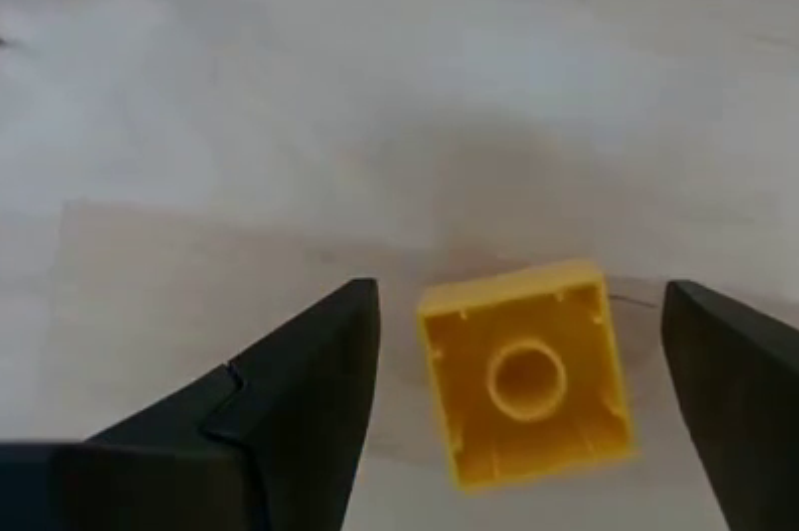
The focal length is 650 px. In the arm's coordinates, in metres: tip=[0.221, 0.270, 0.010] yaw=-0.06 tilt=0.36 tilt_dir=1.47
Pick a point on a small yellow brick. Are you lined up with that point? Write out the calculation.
Small yellow brick: pixel (524, 375)
Where the gripper would land: (528, 313)
Offset right in the picture ≈ 0.000 m
Offset up in the picture ≈ -0.011 m
Picture right, in the arm's axes = (cos(yaw), sin(yaw)) = (cos(-0.06), sin(-0.06)) = (0.998, -0.060)
Picture up, in the arm's axes = (-sin(yaw), cos(yaw)) = (0.060, 0.998)
Move = offset right × picture right + offset up × picture up = 0.000 × (0.998, -0.060) + (-0.011) × (0.060, 0.998) = (-0.001, -0.011) m
Goal = tip + move = (0.221, 0.270) + (-0.001, -0.011) = (0.220, 0.259) m
Length of the move = √((-0.001)² + (-0.011)²) = 0.011 m
Lined up (within 0.02 m)? 0.011 < 0.02, so yes
